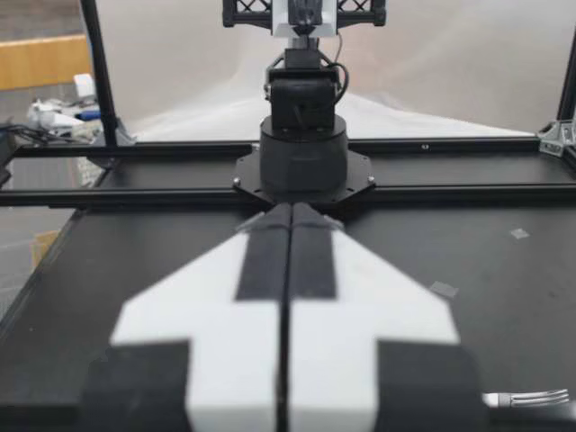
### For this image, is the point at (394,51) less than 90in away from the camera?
yes

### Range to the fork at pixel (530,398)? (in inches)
Close to 19.2in.

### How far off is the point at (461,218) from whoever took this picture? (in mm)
766mm.

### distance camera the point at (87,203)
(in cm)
I'd estimate 81.0cm.

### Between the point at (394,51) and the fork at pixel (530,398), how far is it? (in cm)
It comes to 73.3cm.

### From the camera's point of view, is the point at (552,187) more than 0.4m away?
yes

